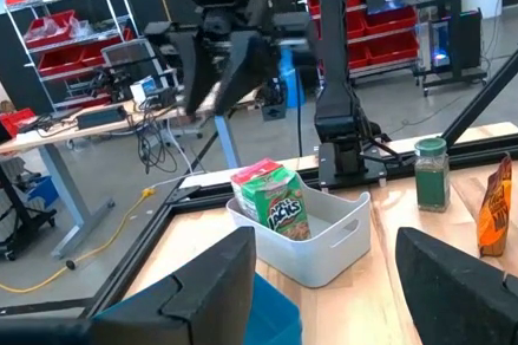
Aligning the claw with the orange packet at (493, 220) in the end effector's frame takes 22.9 cm right and 14.5 cm down.
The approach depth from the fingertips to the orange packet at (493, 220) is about 31.8 cm.
